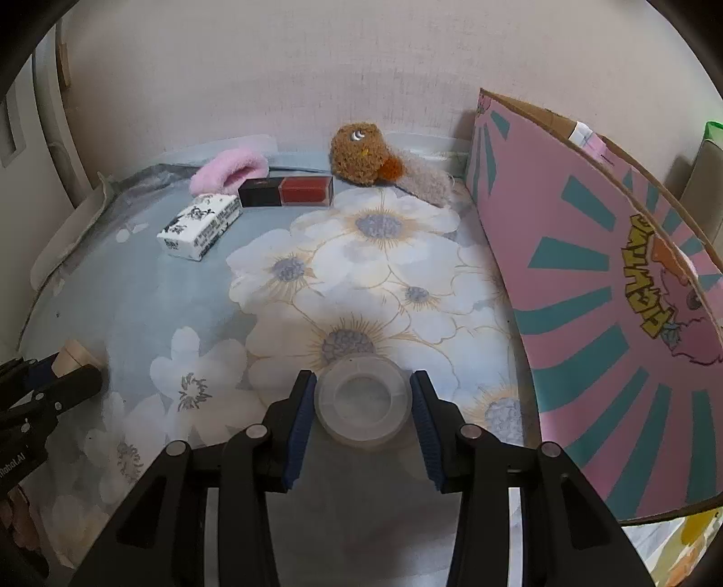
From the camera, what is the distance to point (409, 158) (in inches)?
8.30

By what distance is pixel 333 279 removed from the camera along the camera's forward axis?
0.555 feet

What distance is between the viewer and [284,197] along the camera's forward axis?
207 mm

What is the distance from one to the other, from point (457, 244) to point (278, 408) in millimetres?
163

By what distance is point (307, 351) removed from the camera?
0.459 ft

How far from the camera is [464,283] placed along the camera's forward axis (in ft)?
0.55

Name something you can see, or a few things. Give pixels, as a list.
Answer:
- pink cardboard box (610, 293)
- clear tape roll (363, 406)

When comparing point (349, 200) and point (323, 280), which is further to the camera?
point (349, 200)

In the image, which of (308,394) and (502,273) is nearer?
(308,394)

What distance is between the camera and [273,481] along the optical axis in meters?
0.06

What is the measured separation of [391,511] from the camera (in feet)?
0.30

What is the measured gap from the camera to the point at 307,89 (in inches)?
7.63

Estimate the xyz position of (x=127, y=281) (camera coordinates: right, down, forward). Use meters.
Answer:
(-0.193, -0.020, 0.166)

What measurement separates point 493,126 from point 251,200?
20.5 cm

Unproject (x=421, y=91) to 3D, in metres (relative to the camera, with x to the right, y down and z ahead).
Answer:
(0.054, -0.196, 0.194)

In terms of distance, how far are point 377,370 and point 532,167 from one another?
14.1 cm

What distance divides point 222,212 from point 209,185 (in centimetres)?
4.1

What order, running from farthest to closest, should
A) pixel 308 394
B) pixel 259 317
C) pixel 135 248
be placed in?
pixel 135 248 → pixel 259 317 → pixel 308 394
